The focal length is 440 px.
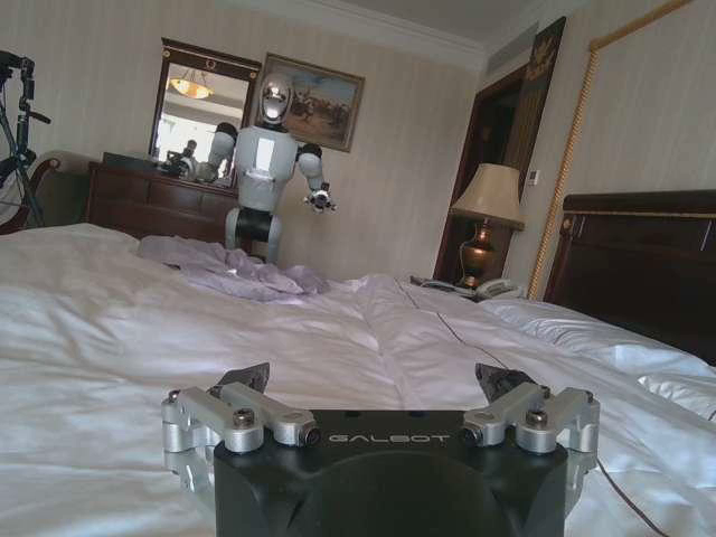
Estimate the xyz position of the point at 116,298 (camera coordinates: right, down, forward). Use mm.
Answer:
(-475, 54, 878)

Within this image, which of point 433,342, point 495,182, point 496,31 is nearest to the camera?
point 433,342

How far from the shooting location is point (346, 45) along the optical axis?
3.548 metres

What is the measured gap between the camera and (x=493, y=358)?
79.9 cm

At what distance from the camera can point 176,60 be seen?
334.9cm

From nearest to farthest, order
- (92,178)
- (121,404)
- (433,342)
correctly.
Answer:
(121,404), (433,342), (92,178)

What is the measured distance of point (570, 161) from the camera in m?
2.250

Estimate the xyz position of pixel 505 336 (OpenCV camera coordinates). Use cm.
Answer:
(34.4, 14.6, 98.9)

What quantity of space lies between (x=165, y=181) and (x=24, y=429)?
2922mm

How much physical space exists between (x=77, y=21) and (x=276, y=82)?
2382mm

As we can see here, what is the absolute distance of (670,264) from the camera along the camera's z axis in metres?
1.491

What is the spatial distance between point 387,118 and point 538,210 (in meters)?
1.732

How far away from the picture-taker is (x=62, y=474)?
14.89 inches

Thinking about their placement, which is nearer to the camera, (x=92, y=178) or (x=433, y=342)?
(x=433, y=342)

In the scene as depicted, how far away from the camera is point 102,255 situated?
128.1cm

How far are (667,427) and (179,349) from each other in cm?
71.7

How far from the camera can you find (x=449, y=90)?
145.88 inches

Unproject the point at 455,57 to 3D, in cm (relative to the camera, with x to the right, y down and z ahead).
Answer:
(86.7, -180.5, 367.3)

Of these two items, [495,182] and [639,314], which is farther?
[495,182]

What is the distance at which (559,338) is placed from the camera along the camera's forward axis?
4.578ft

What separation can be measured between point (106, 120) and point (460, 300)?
10.460 ft

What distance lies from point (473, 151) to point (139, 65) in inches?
108.32

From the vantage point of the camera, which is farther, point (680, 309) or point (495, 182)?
point (495, 182)
